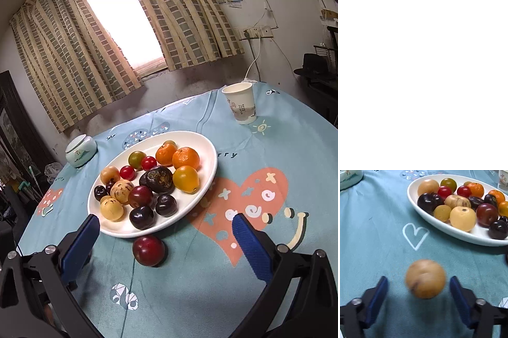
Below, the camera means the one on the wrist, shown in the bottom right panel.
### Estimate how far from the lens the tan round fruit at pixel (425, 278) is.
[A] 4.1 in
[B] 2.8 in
A

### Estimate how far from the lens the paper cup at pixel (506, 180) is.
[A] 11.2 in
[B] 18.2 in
A

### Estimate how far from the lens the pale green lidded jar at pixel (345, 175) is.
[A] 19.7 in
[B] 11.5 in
B

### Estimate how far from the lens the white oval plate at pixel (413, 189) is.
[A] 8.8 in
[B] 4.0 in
A

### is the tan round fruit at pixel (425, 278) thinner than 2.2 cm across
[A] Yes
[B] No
B

